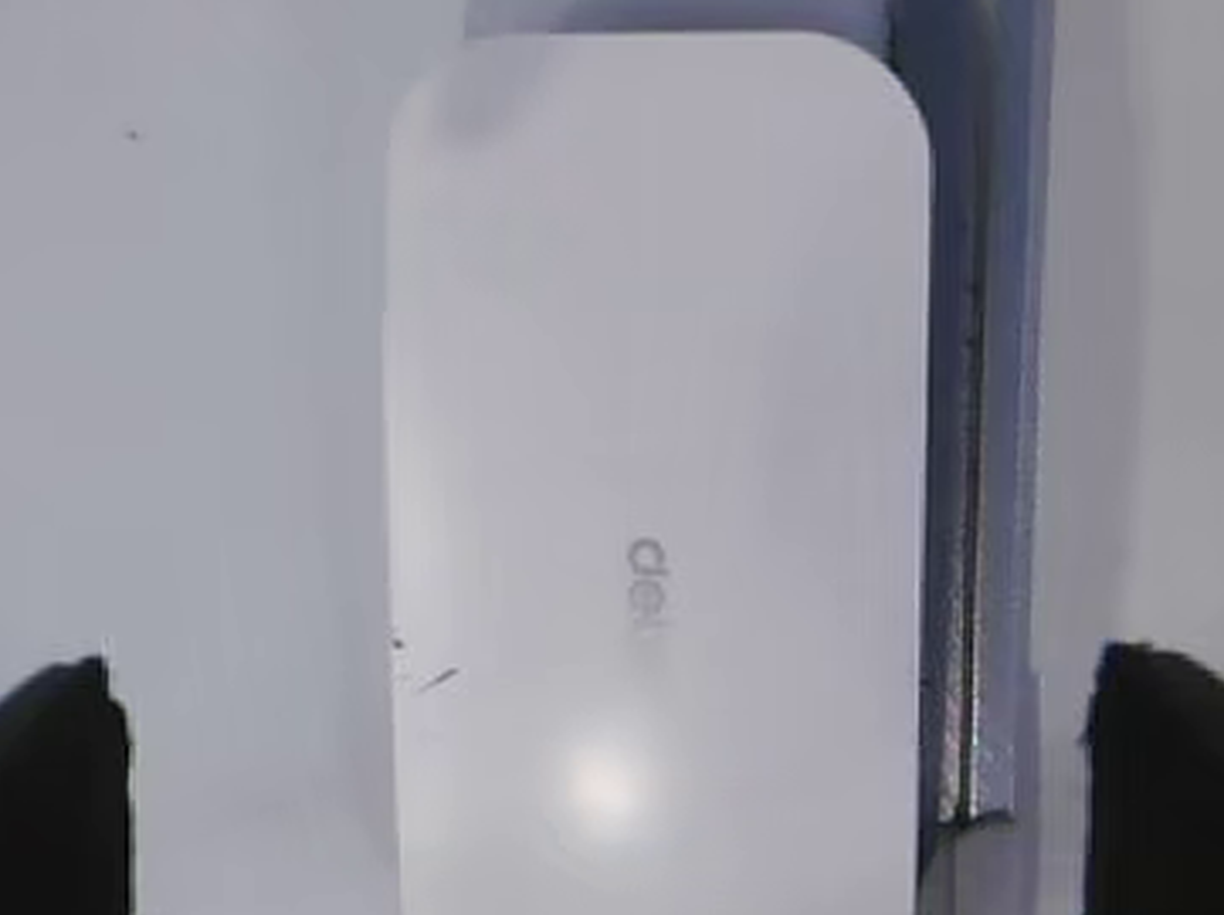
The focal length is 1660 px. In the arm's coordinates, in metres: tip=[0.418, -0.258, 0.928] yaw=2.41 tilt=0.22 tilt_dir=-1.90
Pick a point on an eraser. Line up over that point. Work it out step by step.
Eraser: at (659, 581)
Where the gripper would land: (639, 517)
Error right in the image: about 0.002 m
Error up in the image: about -0.007 m
Image right, in the arm's axes = (cos(yaw), sin(yaw)) = (cos(2.41), sin(2.41)) = (-0.744, 0.668)
Image up, in the arm's axes = (-sin(yaw), cos(yaw)) = (-0.668, -0.744)
Move = error right * image right + error up * image up = 0.002 * (-0.744, 0.668) + (-0.007) * (-0.668, -0.744) = (0.003, 0.007) m
Target = tip + move = (0.418, -0.258) + (0.003, 0.007) = (0.421, -0.251) m
Length of the move = sqrt(0.003^2 + 0.007^2) = 0.008 m
Already lined up (within 0.02 m)? 0.008 < 0.02, so yes
